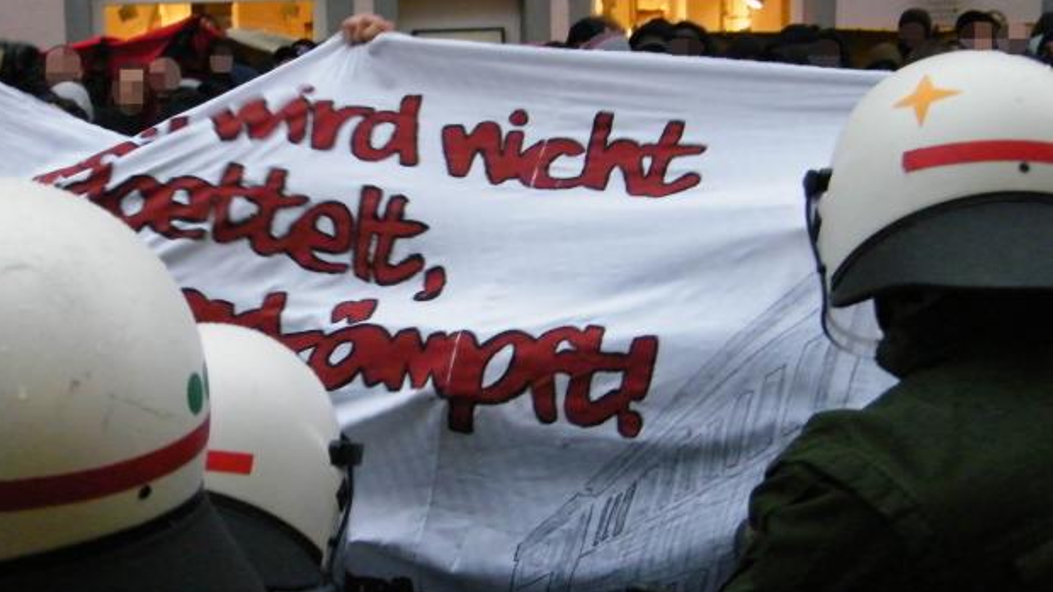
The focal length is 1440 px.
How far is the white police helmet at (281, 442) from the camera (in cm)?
203.7
